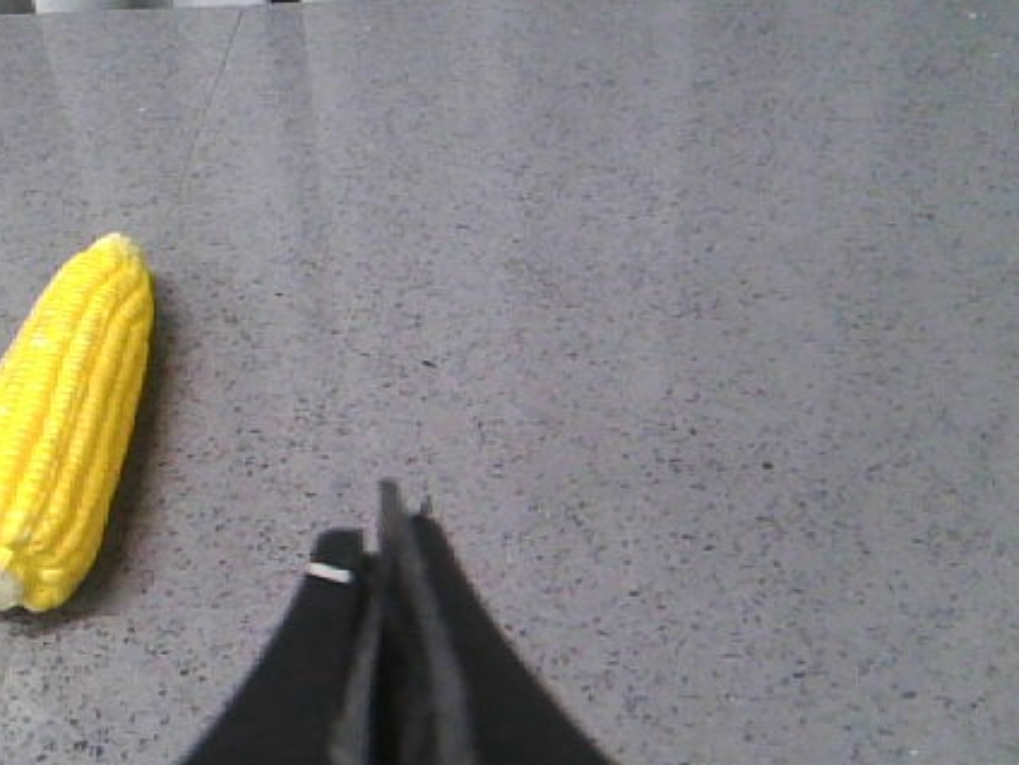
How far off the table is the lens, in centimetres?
28.6 centimetres
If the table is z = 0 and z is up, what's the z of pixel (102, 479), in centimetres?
2.7 centimetres
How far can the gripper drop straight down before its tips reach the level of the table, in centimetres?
19.2 centimetres
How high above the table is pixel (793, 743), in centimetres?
0.0 centimetres
